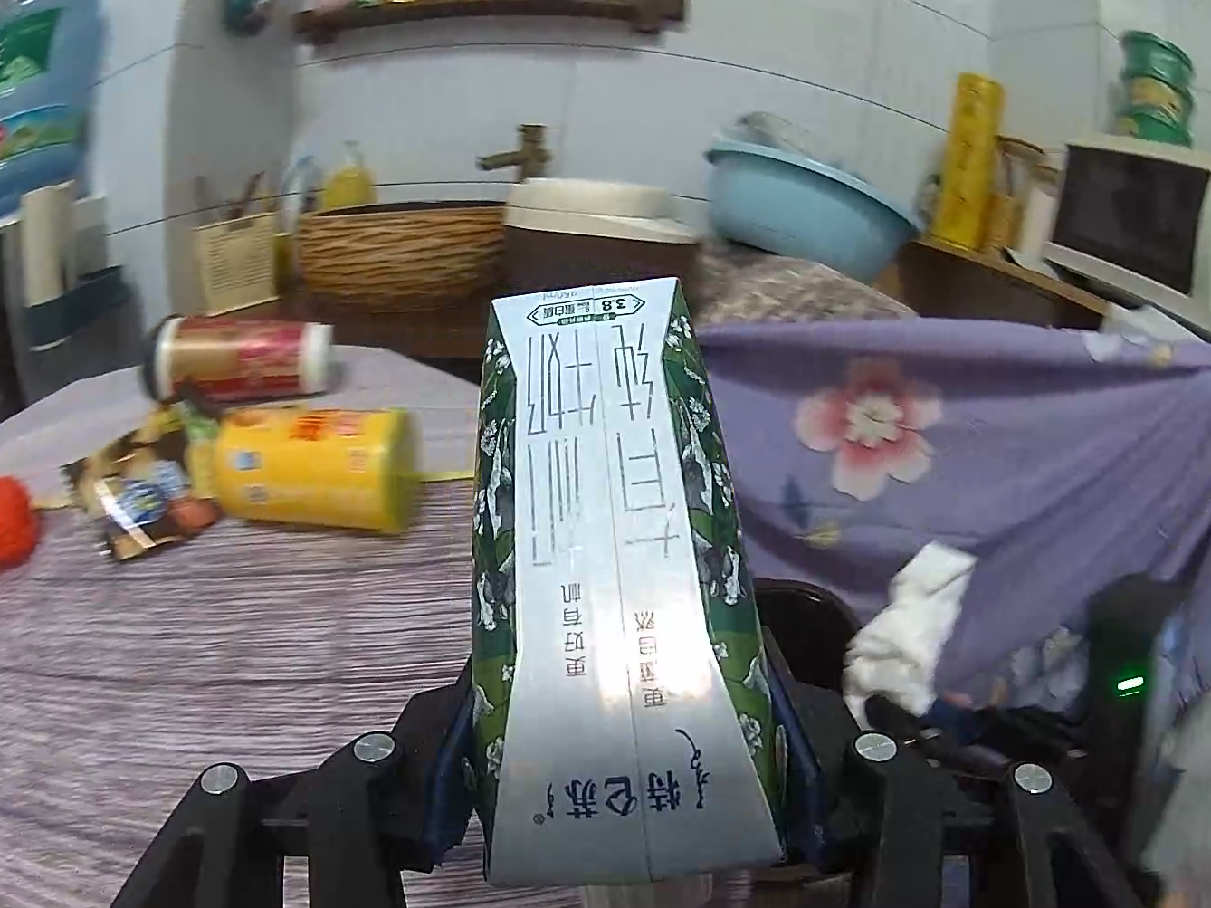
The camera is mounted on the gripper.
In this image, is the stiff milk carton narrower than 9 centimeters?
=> yes
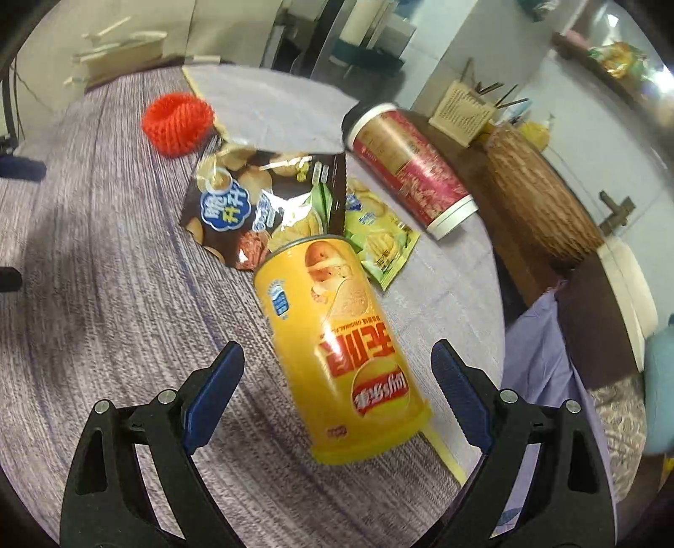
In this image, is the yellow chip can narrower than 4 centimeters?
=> no
